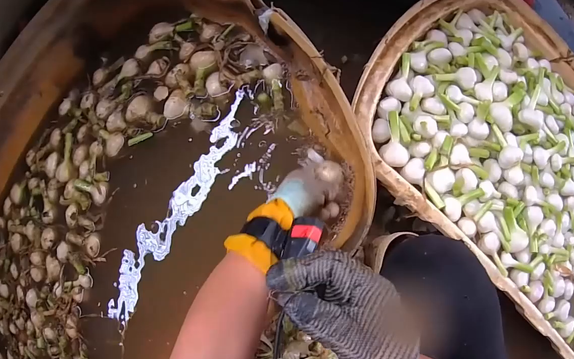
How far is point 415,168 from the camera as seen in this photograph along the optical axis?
52.5cm

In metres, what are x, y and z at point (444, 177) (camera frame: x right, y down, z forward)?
(0.283, -0.012, 0.517)

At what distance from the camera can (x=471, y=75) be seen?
0.53 m

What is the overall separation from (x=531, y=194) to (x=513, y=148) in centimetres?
11.0

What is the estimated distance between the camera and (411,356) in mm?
189

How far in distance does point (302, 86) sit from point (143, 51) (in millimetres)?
357

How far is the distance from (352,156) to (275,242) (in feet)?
0.65

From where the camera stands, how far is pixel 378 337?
0.18 metres

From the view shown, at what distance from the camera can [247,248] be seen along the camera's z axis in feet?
1.08

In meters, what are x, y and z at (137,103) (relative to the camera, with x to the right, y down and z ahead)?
(-0.289, -0.157, 0.543)

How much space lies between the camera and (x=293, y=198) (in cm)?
39.9

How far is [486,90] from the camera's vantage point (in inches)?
20.81

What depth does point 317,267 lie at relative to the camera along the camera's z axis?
209 mm

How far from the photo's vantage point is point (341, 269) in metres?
0.21

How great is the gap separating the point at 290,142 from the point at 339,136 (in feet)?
0.28

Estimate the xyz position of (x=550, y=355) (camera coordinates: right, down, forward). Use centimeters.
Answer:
(90.4, 56.6, 65.1)
